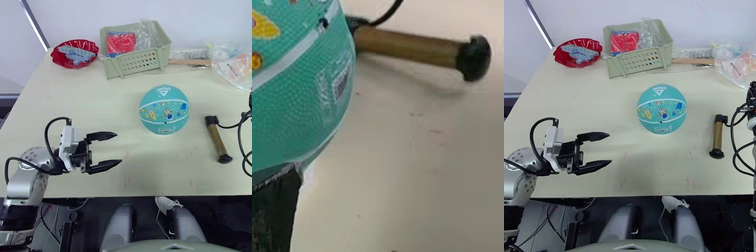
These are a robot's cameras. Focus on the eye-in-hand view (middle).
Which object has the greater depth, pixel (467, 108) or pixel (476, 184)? pixel (467, 108)
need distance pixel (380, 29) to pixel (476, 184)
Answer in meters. 0.223
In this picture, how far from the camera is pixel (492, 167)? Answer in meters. 0.328
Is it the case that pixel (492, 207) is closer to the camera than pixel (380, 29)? yep
